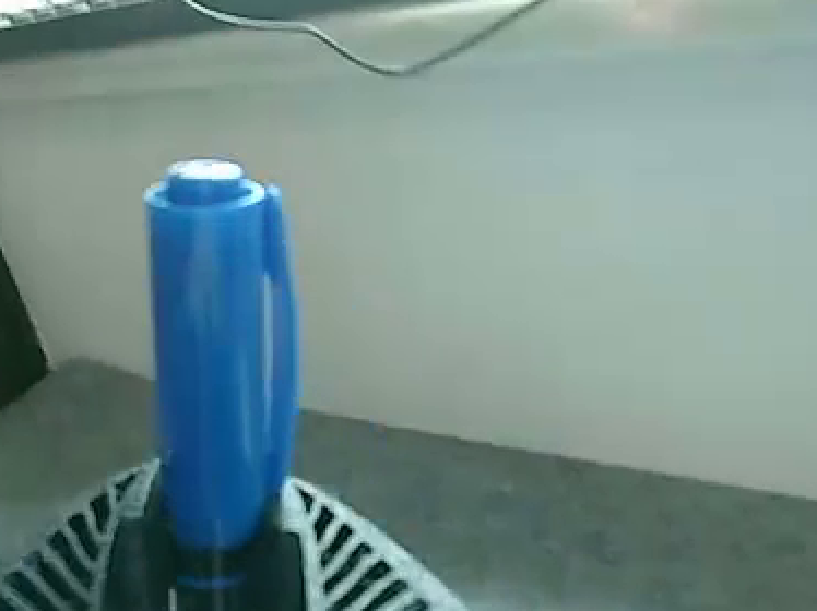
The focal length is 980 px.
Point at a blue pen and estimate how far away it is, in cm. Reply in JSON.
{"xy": [219, 265], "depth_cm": 10.2}
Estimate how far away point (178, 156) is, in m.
0.628
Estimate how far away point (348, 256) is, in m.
0.590
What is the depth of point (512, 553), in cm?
51.7
